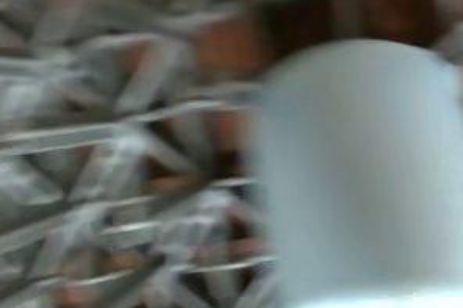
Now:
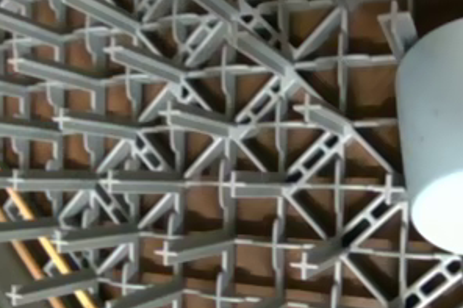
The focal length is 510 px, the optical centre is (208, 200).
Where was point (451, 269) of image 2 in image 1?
out of view
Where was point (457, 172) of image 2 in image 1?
[340, 303]
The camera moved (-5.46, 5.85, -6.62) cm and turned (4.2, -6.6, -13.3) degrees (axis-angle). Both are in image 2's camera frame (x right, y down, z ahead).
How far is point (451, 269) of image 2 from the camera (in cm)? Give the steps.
In image 1: out of view, so can't triangulate
Depth by eye ≈ 28.1 cm
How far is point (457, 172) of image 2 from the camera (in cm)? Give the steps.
In image 1: (340, 303)
Lens distortion: small
Without the rotation = (340, 303) rotated by (-4.2, 6.6, 13.3) degrees = (374, 383)
Disparity in y = 383 − 172 = 211 px
Pixels from centre = 383 − 200 = 183 px
Depth = (focal length × move down − pixels from centre × move ahead) ÷ disparity = (510 × 5.85 − 183 × (-6.62)) ÷ 211 = (2983.5 − (-1211.46)) ÷ 211 = 4194.96 ÷ 211 = 19.9 cm
